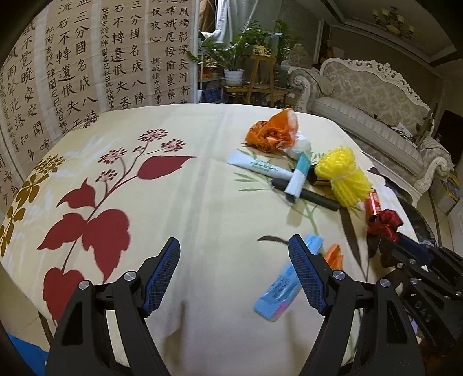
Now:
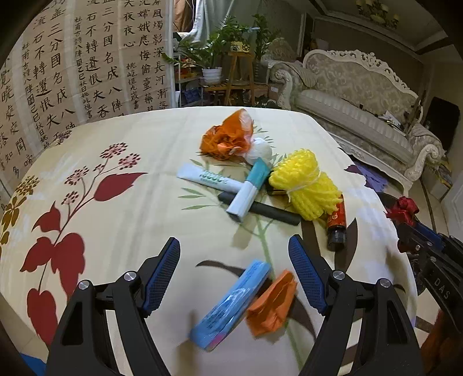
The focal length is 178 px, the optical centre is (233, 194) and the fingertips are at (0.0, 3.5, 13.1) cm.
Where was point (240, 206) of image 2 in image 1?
[295, 189]
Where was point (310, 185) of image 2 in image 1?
[350, 176]
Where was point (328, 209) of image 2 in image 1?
[362, 198]
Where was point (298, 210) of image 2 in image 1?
[338, 197]
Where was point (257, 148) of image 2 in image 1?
[301, 144]
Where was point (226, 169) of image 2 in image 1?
[272, 160]
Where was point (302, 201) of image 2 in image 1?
[342, 189]
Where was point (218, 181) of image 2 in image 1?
[270, 168]
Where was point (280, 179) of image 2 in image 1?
[326, 169]
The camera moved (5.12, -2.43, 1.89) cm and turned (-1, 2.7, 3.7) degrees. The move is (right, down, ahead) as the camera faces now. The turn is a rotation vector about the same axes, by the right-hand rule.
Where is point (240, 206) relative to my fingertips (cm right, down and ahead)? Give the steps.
Match in image 1: (295, 189)
Lens distortion: too large to triangulate
Depth ≈ 16.7 cm
Right of the camera = (x − centre x) × depth / focal length = (240 − 233) × 16.7 / 178 = 0.7 cm
Down from the camera = (y − centre y) × depth / focal length = (206 − 194) × 16.7 / 178 = 1.1 cm
From the fingertips = (right, down, depth) − fingertips = (0.7, 1.1, 16.7) − (0.0, 3.5, 13.1) = (0.7, -2.4, 3.6) cm
Between the fingers? no
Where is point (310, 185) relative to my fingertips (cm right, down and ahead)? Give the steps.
Match in image 1: (350, 176)
Lens distortion: too large to triangulate
Depth ≈ 15.9 cm
Right of the camera ≈ 7.4 cm
Down from the camera ≈ -0.8 cm
From the fingertips = (right, down, depth) − fingertips = (7.4, -0.8, 15.9) − (0.0, 3.5, 13.1) = (7.4, -4.3, 2.8) cm
Between the fingers? no
